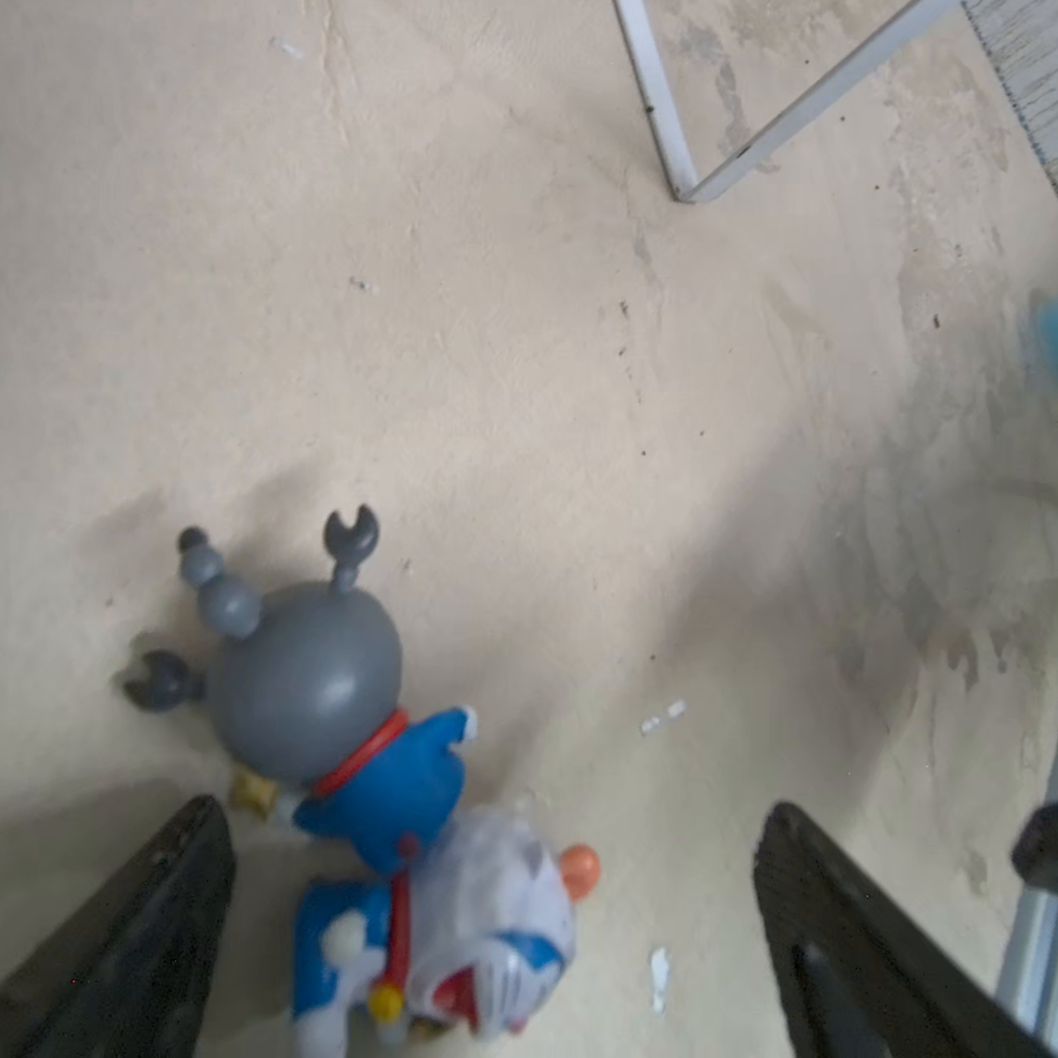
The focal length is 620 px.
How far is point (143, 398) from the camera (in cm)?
10.9
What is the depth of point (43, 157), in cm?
10.9
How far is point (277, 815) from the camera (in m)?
0.106
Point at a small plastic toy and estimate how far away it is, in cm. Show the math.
Pixel: (441, 948)
Edges: (295, 947), (573, 912)
Apparent size = √((573 − 295)² + (947 − 912)²) = 280 px
True size ≈ 4.2 cm
Distance = focal length × true size / apparent size = 620 × 4.2 / 280 = 9.3 cm
